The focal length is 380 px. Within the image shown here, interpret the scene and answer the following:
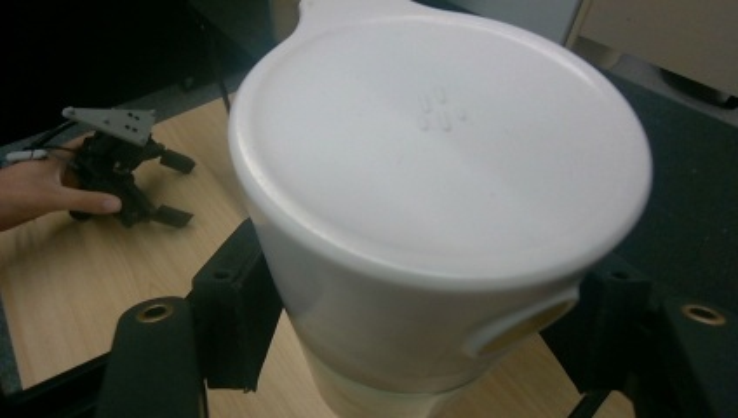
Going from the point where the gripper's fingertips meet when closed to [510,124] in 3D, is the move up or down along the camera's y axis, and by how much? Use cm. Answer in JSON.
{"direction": "up", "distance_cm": 2.1}

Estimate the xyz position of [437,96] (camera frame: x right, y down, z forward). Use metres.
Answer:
(0.013, -0.020, 0.068)

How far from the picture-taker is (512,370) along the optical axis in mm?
331

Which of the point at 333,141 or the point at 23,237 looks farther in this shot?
the point at 23,237

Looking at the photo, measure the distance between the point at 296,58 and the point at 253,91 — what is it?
0.039 ft

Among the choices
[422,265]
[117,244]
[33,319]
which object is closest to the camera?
[422,265]

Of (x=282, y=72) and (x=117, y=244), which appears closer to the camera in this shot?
(x=282, y=72)

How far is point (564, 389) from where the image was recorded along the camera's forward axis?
0.320 metres

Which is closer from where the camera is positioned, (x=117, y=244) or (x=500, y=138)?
(x=500, y=138)

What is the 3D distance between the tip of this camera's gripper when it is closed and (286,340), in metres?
0.280

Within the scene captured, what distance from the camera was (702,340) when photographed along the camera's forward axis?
6.1cm

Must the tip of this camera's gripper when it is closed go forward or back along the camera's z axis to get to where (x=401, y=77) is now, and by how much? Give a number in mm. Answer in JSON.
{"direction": "back", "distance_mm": 42}

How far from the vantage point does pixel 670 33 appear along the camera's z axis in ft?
3.758

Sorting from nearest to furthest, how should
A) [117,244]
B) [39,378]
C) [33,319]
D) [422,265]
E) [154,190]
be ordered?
1. [422,265]
2. [39,378]
3. [33,319]
4. [117,244]
5. [154,190]

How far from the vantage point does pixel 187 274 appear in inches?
15.82

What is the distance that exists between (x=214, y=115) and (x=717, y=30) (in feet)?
4.470

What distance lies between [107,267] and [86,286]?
2.6 cm

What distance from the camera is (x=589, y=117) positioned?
65 mm

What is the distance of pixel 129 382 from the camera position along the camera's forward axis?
0.054 m

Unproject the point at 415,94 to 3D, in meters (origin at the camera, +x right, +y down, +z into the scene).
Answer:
(0.008, -0.021, 0.068)

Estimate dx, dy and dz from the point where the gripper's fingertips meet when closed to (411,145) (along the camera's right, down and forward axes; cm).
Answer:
(-0.2, -1.7, -5.0)

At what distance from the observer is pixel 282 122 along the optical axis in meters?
0.063

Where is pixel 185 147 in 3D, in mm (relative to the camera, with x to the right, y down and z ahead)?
(-260, -87, 535)

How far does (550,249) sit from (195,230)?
1.474 ft

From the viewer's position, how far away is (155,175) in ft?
1.642

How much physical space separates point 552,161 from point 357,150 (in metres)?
0.031
